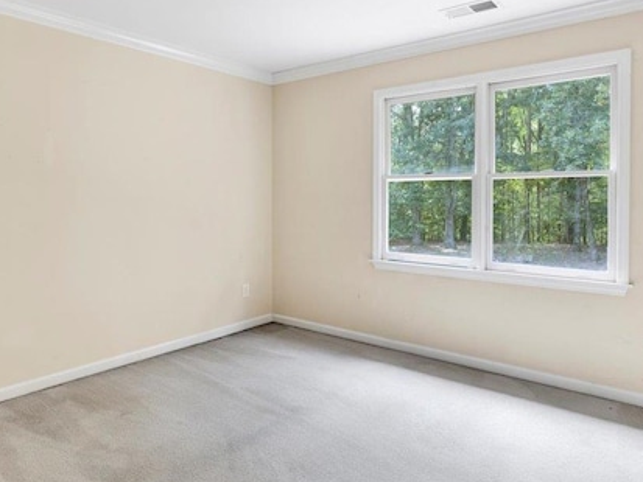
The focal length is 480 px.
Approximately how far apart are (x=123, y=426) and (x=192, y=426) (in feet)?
1.22

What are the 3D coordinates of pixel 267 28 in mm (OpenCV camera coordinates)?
(-392, -1533, 3329)

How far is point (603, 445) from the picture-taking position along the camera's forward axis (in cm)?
251

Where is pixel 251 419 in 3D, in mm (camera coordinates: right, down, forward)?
(-400, 1008, 2788)

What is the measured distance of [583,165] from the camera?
3.09m

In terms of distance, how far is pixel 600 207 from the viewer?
3.06 meters

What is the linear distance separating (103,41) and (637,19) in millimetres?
3486

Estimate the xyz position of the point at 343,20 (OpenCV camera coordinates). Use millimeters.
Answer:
(150, -1516, 3178)

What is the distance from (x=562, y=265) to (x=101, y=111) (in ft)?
11.1

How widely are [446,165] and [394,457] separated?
7.24 feet

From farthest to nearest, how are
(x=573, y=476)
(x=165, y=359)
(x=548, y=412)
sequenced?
1. (x=165, y=359)
2. (x=548, y=412)
3. (x=573, y=476)

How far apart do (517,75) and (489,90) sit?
0.75 feet

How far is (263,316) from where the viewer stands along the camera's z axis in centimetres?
478

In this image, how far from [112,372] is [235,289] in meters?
1.31

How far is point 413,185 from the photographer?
393cm

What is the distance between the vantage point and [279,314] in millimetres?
4836

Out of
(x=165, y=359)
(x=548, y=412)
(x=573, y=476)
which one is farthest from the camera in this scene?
(x=165, y=359)

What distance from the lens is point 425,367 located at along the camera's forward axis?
3.61m

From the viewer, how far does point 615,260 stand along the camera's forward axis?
2.99 meters

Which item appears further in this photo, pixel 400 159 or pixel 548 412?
pixel 400 159

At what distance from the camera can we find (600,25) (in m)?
2.91

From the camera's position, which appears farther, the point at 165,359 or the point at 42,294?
the point at 165,359
